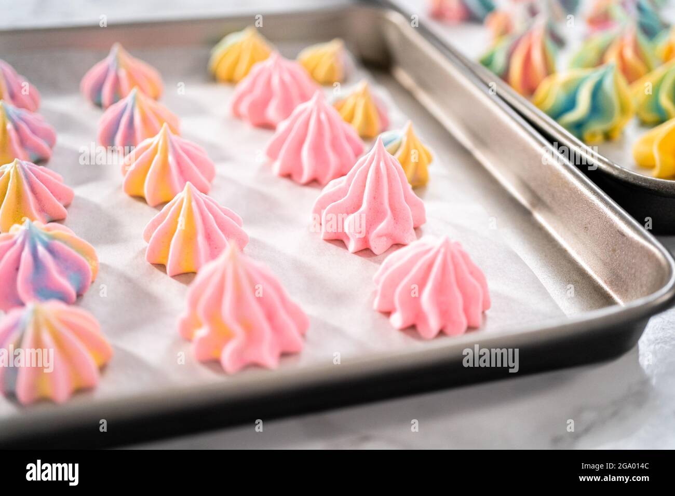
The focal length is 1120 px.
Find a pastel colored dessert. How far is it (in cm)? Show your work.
Pixel: (240, 315)
Opposite edges: (194, 280), (298, 352)
Size in pixels = √((298 - 194)² + (352 - 280)²) = 126 px
Actual size ≈ 3.9 cm
Depth = focal length × actual size / size in pixels = 1120 × 3.9 / 126 = 34.7 cm
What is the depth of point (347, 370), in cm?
32.0
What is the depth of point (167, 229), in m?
0.392
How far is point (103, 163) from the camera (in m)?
0.458
